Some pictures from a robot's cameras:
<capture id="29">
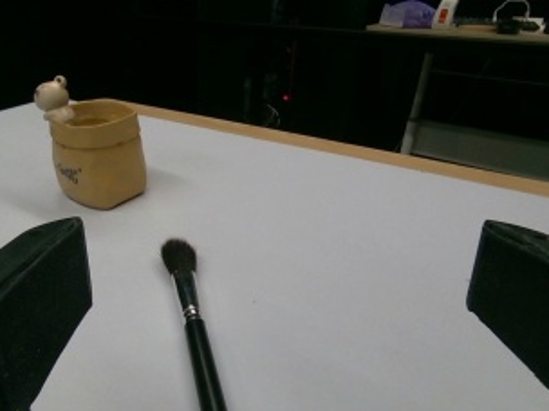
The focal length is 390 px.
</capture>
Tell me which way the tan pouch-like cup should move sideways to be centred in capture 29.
right

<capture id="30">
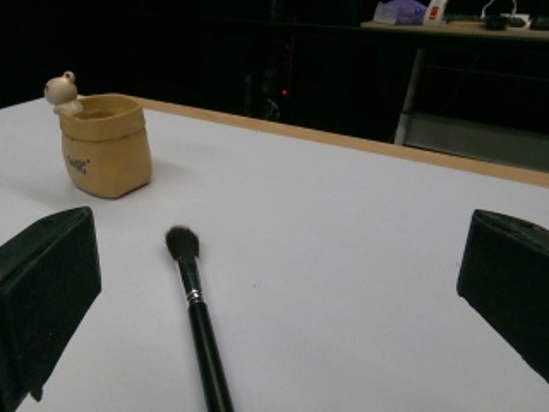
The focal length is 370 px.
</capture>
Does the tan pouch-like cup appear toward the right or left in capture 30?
left

